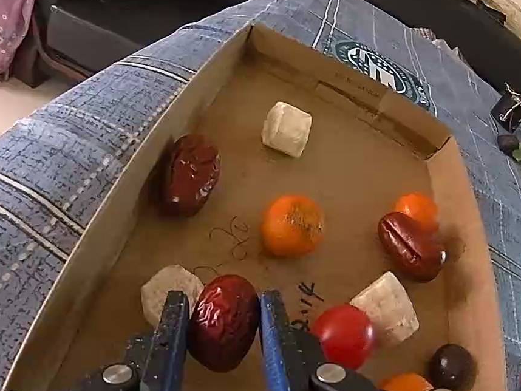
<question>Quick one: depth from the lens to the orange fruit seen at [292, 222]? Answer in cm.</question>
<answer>~16.9 centimeters</answer>
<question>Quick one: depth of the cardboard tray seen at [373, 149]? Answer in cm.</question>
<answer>~28.0 centimeters</answer>
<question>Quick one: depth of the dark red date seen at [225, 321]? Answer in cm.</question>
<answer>~10.4 centimeters</answer>
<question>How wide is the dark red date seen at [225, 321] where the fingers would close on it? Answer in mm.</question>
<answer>~20 millimeters</answer>
